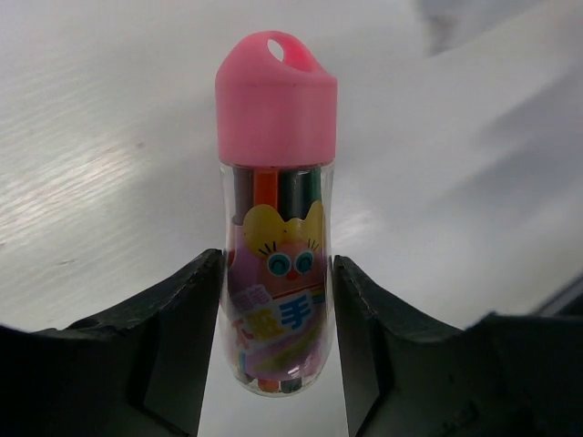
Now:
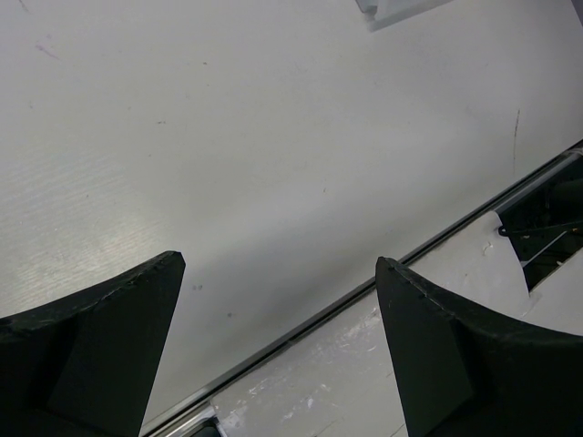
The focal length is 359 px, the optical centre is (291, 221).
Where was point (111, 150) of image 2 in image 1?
out of view
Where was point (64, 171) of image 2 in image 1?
out of view
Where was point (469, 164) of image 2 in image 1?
[541, 257]
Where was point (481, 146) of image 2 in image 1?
[562, 229]
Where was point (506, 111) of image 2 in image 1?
out of view
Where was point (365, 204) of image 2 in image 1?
hidden
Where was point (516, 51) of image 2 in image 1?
out of view
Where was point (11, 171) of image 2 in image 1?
out of view
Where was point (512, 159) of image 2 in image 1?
out of view
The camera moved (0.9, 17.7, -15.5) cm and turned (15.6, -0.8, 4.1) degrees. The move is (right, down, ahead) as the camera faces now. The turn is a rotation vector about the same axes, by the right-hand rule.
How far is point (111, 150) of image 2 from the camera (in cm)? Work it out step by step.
Same point in image 1: out of view, so can't triangulate
Depth ~ 32.1 cm
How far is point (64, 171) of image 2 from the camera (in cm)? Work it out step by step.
Same point in image 1: out of view, so can't triangulate
Depth ~ 30.7 cm
